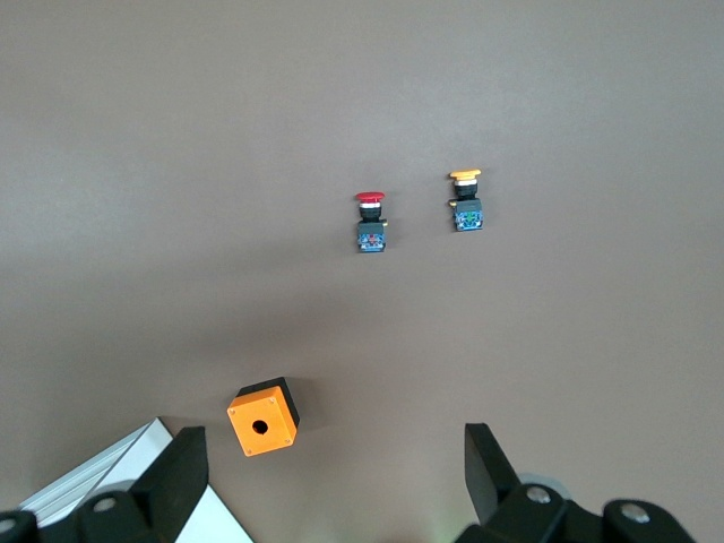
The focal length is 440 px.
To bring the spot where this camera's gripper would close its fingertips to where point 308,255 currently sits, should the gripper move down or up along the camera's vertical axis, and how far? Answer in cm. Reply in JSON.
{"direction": "up", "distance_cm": 8.5}

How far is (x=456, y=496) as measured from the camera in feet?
2.236

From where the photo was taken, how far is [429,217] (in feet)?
1.949

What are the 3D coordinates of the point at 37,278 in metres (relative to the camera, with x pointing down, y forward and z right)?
(0.008, 0.628, -0.474)

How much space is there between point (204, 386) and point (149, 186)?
30.0 cm

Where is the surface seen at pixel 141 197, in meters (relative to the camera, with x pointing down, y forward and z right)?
(-0.105, 0.600, -0.307)

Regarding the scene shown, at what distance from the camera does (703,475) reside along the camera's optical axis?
66.0cm

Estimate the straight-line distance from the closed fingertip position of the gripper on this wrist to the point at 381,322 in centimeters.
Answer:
46.5

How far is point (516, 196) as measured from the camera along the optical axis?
58.4 centimetres

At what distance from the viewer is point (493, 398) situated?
0.645 meters

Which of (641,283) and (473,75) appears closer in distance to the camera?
(473,75)

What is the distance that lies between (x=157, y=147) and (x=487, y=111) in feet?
1.440

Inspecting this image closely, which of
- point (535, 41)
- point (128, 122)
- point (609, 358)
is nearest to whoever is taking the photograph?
point (535, 41)

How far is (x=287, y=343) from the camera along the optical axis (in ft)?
2.092

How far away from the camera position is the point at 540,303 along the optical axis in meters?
0.614

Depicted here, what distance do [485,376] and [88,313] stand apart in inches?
23.18

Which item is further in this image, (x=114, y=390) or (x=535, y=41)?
(x=114, y=390)

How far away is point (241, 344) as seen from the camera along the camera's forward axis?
0.640m

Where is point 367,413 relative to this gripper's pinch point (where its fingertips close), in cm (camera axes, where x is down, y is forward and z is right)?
(15.1, 49.3, 1.4)

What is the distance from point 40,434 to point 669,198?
3.236ft

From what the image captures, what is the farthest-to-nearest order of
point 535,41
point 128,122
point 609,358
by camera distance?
point 609,358 > point 128,122 > point 535,41

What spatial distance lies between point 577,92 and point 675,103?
126mm

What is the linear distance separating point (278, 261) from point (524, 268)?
341 millimetres

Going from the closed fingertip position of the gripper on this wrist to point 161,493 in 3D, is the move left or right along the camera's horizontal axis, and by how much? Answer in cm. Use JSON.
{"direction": "left", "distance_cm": 4.4}

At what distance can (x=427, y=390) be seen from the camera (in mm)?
646

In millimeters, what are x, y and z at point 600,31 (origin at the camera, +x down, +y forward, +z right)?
(-301, 538, 292)

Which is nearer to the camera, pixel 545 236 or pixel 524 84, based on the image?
pixel 524 84
